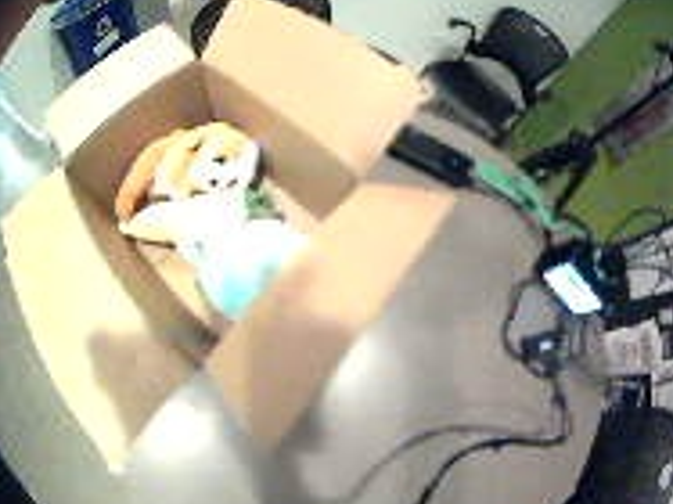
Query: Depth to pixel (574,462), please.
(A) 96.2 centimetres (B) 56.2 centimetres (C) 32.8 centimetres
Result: C
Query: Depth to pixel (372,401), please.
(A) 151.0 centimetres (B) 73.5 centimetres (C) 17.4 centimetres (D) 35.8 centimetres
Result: D
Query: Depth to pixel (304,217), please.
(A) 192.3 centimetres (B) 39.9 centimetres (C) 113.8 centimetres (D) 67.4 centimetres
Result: B
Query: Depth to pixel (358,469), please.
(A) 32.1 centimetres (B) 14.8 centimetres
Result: A
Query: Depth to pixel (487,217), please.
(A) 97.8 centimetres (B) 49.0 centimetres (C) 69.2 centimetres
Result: B
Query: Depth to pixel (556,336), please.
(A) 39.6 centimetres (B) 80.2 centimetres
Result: A
